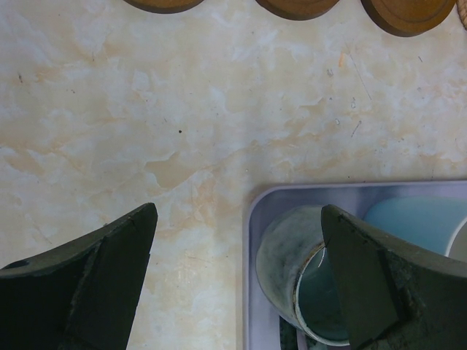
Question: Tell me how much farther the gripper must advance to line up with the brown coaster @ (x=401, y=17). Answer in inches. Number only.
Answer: 8.4

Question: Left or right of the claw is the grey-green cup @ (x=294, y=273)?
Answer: right

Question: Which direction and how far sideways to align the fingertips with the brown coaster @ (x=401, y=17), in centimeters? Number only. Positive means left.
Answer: -15.7

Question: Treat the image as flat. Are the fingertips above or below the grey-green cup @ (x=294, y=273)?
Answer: above

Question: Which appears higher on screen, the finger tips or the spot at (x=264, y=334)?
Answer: the finger tips

